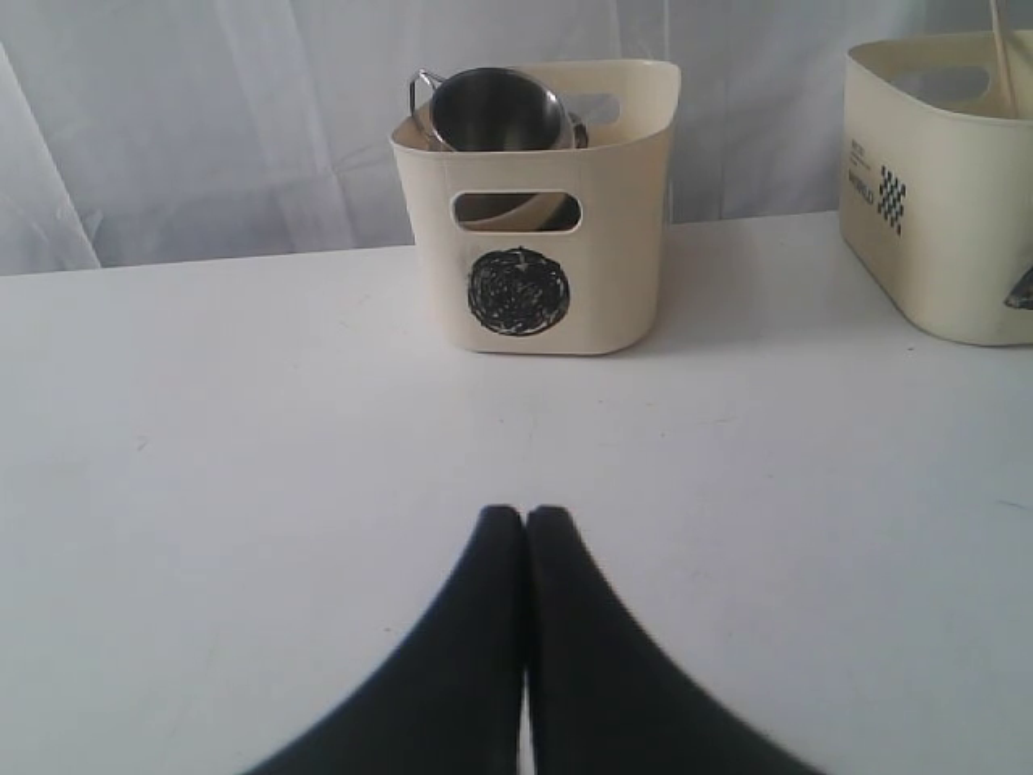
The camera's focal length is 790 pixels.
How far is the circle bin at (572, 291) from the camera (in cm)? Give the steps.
Actual size ≈ 15.6 cm
Opposite edges: (407, 202), (662, 208)
Size in the image = sqrt((662 - 407)^2 + (208 - 202)^2) = 255 px
Depth = focal length * actual size / size in the image = 790 * 15.6 / 255 = 48.3 cm
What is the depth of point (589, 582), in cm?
9.2
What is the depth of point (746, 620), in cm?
32.9
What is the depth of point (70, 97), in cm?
73.8
